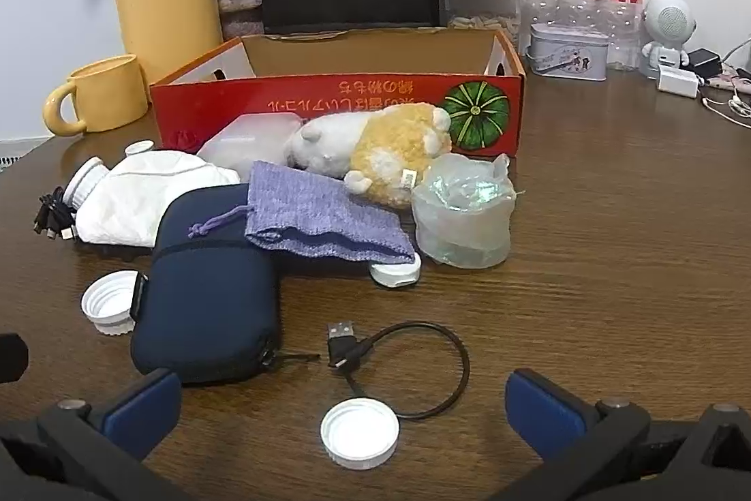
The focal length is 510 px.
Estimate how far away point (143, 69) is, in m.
0.608
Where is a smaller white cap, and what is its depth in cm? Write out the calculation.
Location: (359, 431)
Endpoints: (320, 433), (398, 433)
Size in the image = 398 − 320 = 78 px
True size ≈ 3.0 cm
Depth = focal length × true size ÷ size in the image = 510 × 3.0 ÷ 78 = 19.6 cm
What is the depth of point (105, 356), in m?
0.244
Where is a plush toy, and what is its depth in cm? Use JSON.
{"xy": [405, 138], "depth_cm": 29.8}
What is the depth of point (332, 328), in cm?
24.5
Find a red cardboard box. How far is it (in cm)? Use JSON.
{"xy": [329, 77], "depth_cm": 39.1}
